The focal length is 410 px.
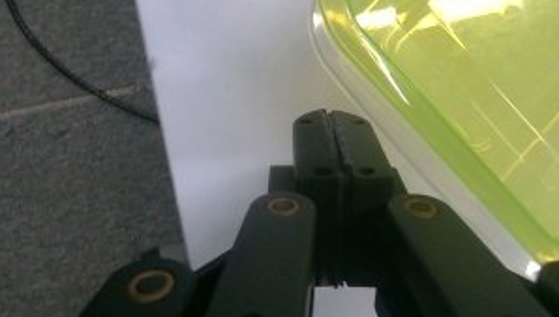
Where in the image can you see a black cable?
(40,47)

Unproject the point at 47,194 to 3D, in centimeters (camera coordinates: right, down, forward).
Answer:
(-40.6, 6.2, 73.0)

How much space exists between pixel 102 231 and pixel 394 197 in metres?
0.750

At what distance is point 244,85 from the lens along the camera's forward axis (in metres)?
0.131

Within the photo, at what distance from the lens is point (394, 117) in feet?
0.460

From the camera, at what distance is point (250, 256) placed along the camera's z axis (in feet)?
0.213

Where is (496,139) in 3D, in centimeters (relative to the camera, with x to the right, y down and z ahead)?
(8.0, -0.7, 14.6)

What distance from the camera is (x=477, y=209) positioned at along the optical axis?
0.149 metres

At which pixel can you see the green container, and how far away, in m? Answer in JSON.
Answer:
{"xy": [522, 72], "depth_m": 0.148}

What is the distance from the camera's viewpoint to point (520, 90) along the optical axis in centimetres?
14.8

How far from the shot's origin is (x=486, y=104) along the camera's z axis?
0.482 ft

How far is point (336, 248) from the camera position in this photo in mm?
87

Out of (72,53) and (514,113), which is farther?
(72,53)

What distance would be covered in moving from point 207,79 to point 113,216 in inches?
26.89

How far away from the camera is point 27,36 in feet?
2.372

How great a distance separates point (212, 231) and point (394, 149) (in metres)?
0.070

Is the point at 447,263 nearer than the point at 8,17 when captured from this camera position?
Yes

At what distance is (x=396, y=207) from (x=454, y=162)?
7.5 cm

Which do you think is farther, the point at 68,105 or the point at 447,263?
the point at 68,105
